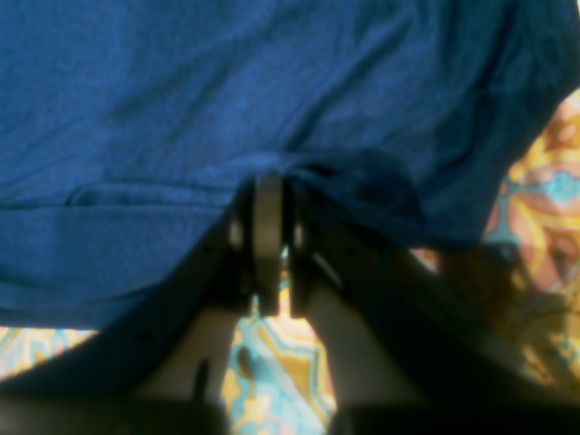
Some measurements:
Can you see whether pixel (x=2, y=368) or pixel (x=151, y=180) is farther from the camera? pixel (x=2, y=368)
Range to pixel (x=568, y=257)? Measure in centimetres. 13.8 centimeters
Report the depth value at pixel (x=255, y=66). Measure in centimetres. 18.3 centimeters
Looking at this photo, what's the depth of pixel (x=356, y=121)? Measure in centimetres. 15.9 centimeters
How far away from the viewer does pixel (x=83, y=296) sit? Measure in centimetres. 18.5 centimeters
